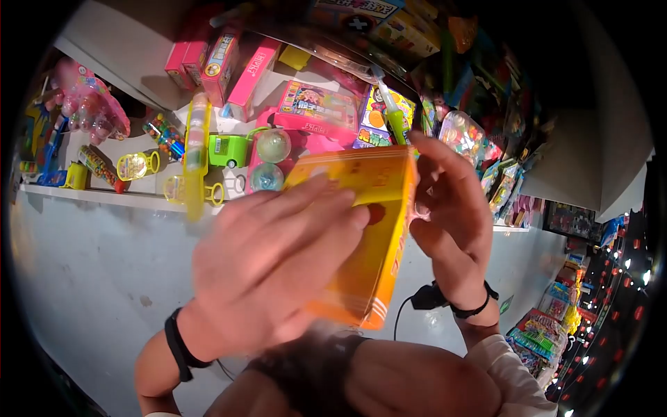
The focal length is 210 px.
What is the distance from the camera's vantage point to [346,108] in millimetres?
286

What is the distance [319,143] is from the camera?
11.75 inches

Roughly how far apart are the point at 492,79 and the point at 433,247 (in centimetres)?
44.1

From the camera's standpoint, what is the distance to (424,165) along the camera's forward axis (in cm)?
16.1

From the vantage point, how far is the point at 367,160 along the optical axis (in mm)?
136

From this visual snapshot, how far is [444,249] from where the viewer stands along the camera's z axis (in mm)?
123

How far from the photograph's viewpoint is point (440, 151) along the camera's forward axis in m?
0.120

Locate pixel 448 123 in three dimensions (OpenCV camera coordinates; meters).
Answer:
(0.185, -0.141, 0.297)

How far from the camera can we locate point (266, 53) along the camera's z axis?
0.641 ft

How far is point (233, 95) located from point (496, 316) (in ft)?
1.616

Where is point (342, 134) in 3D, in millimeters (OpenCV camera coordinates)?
(8, -98, 267)

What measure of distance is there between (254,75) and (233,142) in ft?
0.299

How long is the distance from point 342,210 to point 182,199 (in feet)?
0.811

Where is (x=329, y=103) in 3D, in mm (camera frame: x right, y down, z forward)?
(-9, -151, 279)

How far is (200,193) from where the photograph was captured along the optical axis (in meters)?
0.235

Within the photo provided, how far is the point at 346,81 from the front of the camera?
0.309 m
